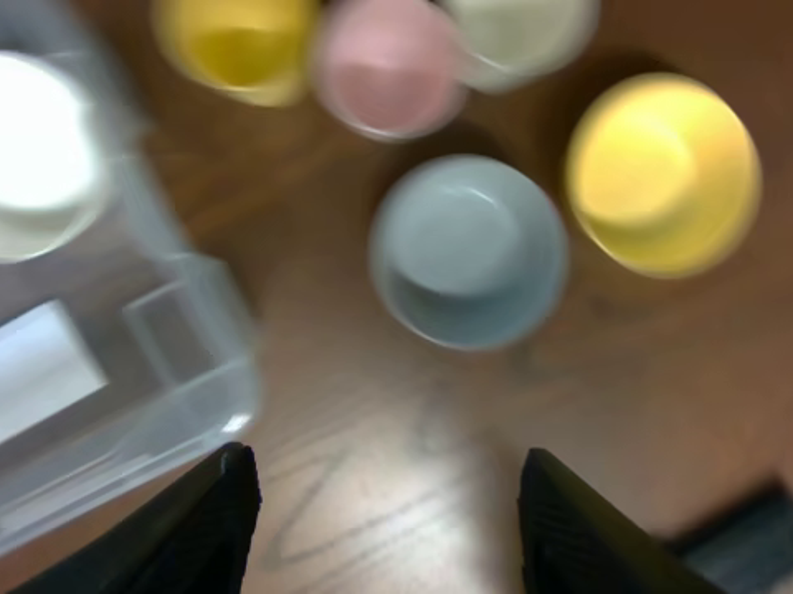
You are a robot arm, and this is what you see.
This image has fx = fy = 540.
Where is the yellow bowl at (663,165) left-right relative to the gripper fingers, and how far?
Right by 7.8 in.
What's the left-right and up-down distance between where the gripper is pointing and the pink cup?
Right by 0.1 in, up by 2.7 in.
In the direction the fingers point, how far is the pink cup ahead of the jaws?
Around 10.5 in.
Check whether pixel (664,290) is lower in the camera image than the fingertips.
No.
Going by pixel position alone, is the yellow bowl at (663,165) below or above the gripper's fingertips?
Above.
